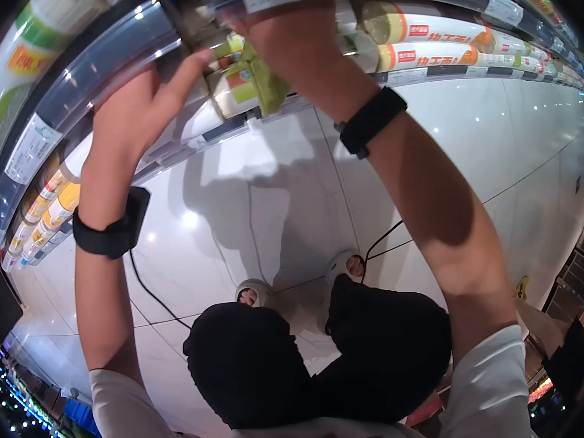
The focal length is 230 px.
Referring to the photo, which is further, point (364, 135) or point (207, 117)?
point (207, 117)

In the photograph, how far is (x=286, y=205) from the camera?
0.548 metres

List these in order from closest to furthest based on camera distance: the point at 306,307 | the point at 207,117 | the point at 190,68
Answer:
the point at 190,68
the point at 207,117
the point at 306,307

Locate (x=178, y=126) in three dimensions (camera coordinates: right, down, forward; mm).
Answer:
(-147, -121, 247)

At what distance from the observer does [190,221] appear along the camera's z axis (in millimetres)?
543

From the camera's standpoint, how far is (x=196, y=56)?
13.9 centimetres

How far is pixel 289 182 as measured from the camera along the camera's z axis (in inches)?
20.82

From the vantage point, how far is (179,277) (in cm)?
60.1

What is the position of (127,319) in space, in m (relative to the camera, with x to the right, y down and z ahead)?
(-0.187, 0.115, 0.185)

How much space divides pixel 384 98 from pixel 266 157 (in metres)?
0.387

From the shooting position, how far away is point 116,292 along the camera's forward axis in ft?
0.535

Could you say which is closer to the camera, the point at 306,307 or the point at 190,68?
the point at 190,68

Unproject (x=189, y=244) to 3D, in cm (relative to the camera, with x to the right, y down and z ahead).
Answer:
(-28.0, 7.0, 56.5)

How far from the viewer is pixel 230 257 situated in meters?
0.586

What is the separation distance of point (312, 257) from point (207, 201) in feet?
1.026

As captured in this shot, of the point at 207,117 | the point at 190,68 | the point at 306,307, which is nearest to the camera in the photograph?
the point at 190,68

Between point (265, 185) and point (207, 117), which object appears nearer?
point (207, 117)

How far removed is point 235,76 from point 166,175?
36.6 centimetres

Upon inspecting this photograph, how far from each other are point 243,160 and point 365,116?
392 millimetres

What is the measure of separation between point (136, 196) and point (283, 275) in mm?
473

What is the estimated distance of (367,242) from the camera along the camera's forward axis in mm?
606

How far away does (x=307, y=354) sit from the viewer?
29.78 inches

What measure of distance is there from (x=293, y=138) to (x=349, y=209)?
0.228 meters
